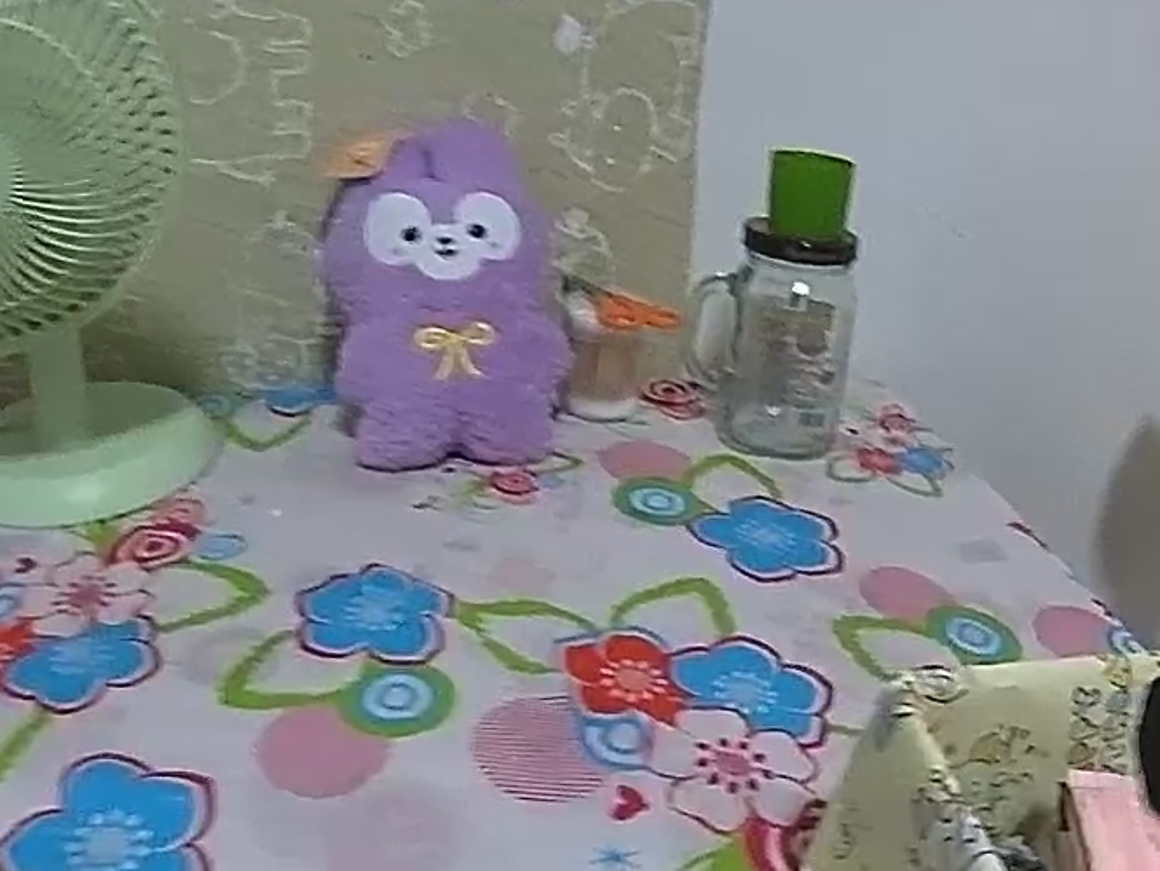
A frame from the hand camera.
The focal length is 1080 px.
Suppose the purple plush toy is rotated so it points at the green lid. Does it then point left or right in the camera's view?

Right.

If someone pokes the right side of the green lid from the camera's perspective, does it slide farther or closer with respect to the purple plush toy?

Closer.

